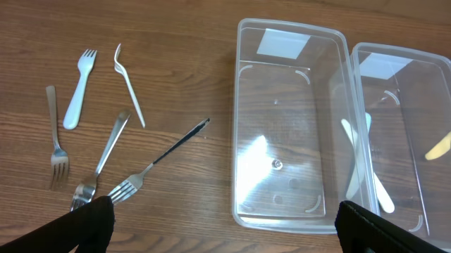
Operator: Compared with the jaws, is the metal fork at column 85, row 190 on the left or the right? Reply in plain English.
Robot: To line up with the metal fork at column 85, row 190, the gripper must shift left.
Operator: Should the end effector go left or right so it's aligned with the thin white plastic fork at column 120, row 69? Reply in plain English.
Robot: To reach the thin white plastic fork at column 120, row 69, the hand has to go left.
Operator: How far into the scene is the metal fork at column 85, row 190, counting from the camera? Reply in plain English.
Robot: The metal fork at column 85, row 190 is at a depth of 34 cm.
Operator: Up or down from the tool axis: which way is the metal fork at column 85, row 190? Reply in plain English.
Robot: In the gripper's frame, pointing straight at the metal fork at column 85, row 190 requires the gripper to move down.
